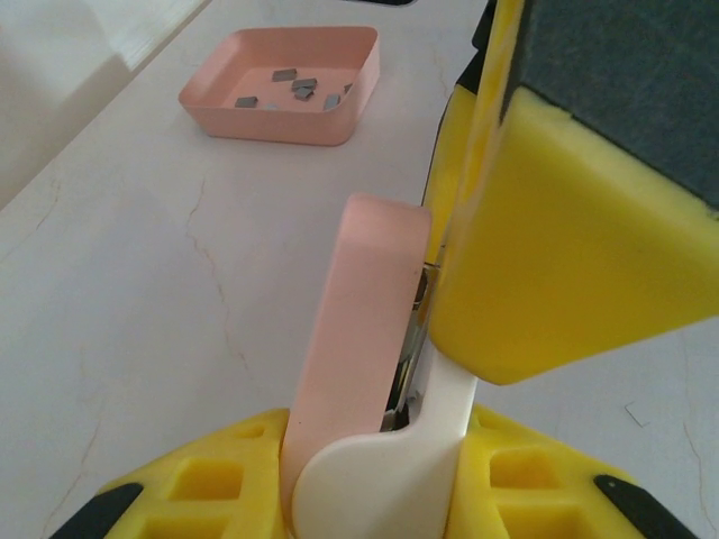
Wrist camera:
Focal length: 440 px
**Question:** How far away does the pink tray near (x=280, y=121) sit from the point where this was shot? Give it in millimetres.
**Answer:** 399

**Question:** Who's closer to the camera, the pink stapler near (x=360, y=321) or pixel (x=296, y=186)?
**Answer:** pink stapler near (x=360, y=321)

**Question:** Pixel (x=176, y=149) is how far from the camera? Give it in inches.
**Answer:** 18.1

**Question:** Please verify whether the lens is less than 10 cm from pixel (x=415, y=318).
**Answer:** yes

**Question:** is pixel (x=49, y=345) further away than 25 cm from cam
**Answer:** yes

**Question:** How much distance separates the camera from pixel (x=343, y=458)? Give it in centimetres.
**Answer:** 6.9

